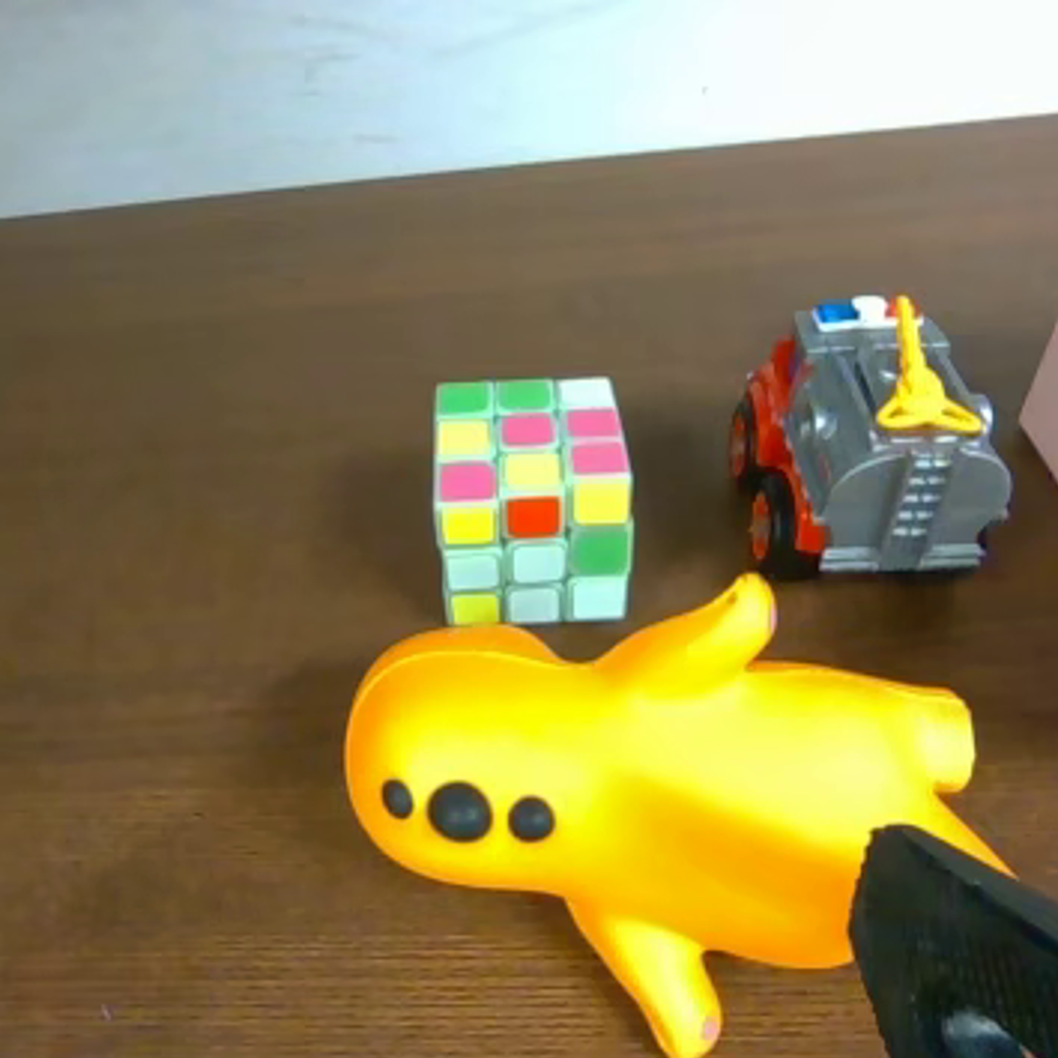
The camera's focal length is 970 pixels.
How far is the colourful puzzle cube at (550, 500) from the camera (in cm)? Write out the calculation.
Actual span: about 5.5 cm
Edges: (434, 505), (628, 498)
Span in pixels = sqrt((628 - 434)^2 + (505 - 498)^2) = 194 px
Distance from the camera = focal length * actual span / span in pixels = 970 * 5.5 / 194 = 27.5 cm
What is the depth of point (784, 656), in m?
0.291
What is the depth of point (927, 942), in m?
0.083
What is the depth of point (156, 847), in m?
0.267
